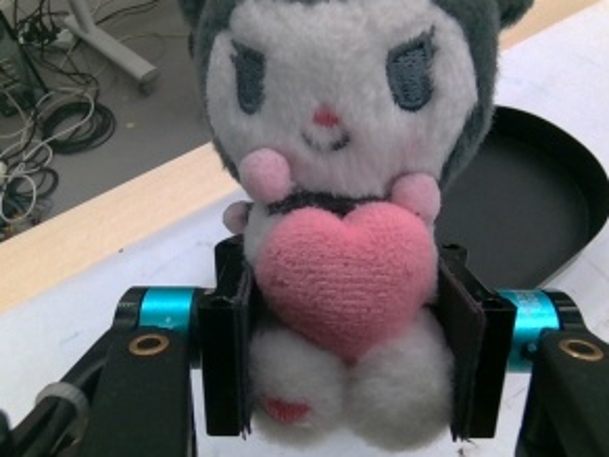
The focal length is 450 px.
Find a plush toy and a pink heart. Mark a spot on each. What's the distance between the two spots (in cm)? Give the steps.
Plush toy: pixel (349, 80), depth ≈ 6.0 cm
Pink heart: pixel (345, 270), depth ≈ 5.8 cm
Offset across the image ≈ 2.5 cm
Depth offset = 6.0 - 5.8 = 0.2 cm
Distance = √(offset across the image² + depth offset²) = √(2.5² + 0.2²) = 2.5 cm
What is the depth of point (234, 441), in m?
0.263
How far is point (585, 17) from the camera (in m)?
0.488
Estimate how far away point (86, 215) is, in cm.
38.7
